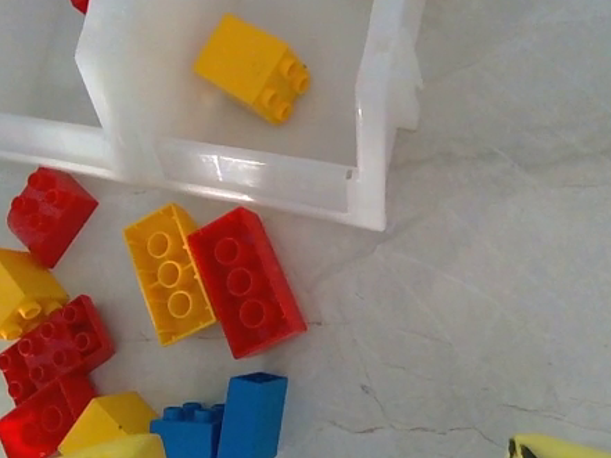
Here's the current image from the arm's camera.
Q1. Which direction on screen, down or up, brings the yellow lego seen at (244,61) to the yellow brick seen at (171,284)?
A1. down

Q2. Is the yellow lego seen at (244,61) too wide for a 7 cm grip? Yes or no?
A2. no

